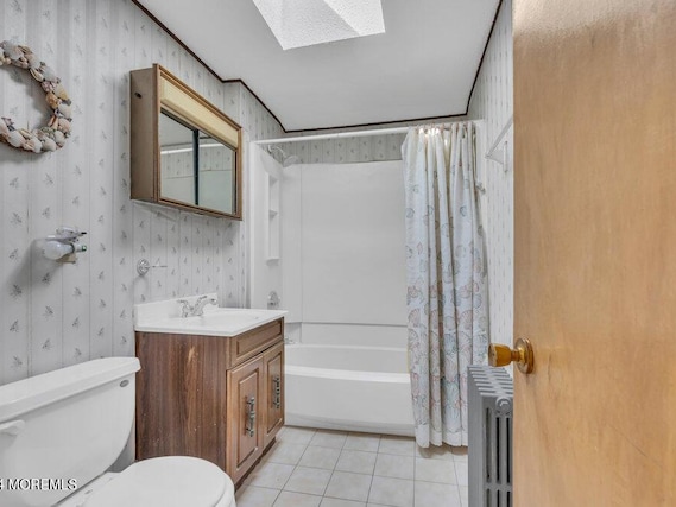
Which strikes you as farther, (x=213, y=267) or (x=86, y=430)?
(x=213, y=267)

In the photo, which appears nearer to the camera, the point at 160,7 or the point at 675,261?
the point at 675,261

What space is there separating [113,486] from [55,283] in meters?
0.73

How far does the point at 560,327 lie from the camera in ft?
1.70

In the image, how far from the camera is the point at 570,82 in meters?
0.49

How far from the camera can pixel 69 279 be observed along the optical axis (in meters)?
1.34

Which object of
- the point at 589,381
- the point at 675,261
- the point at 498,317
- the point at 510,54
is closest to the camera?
the point at 675,261

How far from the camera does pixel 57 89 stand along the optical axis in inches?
50.3

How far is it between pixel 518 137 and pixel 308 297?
8.53 ft

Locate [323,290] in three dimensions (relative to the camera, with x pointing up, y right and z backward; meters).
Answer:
(-0.33, -0.13, -3.14)

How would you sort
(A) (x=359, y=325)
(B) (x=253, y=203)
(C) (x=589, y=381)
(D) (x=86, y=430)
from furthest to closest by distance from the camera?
(A) (x=359, y=325) → (B) (x=253, y=203) → (D) (x=86, y=430) → (C) (x=589, y=381)

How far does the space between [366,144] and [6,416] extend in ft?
9.70

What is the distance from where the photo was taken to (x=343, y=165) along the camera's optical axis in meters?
3.13

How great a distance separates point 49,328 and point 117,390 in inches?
12.9

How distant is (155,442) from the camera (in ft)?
5.35

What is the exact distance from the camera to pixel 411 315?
7.09 feet

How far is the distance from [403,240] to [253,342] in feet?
5.47

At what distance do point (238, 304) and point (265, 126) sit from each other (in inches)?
57.2

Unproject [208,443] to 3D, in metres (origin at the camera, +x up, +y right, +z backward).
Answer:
(-0.86, -0.58, -1.58)

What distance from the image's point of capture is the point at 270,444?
2.12m

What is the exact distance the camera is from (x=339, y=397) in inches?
87.5

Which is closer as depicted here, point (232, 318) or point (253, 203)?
point (232, 318)

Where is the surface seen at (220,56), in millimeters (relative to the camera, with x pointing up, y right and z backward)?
(1179, -702, -2092)
